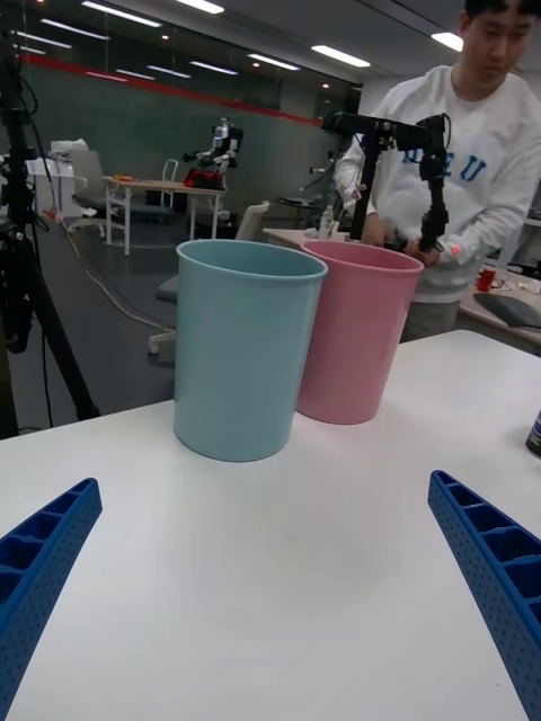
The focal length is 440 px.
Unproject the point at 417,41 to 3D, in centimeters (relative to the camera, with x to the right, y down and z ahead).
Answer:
(148.4, -321.4, 437.7)

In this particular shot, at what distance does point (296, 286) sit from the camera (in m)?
0.378

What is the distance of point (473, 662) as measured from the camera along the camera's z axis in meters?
0.319

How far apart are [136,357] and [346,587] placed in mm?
2167

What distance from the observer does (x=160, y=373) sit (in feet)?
7.407

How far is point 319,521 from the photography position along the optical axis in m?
0.407

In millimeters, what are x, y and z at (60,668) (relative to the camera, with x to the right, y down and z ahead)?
(-125, 184, 263)

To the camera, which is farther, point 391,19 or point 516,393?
point 391,19

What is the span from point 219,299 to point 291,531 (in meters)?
0.212

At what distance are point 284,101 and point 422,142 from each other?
5215 millimetres

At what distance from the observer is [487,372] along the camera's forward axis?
0.815 m

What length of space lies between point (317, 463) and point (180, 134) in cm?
537.4

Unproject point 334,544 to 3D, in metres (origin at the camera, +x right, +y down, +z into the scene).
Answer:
(0.057, 0.159, 0.386)

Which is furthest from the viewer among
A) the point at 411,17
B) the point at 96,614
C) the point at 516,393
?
the point at 411,17

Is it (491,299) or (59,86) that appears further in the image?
(59,86)

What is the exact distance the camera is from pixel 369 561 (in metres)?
0.377

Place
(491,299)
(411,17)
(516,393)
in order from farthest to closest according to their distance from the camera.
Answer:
1. (411,17)
2. (491,299)
3. (516,393)

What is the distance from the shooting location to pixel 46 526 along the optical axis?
124 millimetres

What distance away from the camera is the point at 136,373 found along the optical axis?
2.211 m

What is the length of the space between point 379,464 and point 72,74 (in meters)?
5.341

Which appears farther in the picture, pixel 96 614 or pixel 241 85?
pixel 241 85

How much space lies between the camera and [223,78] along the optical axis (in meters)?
4.993

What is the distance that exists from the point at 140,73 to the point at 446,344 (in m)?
5.109
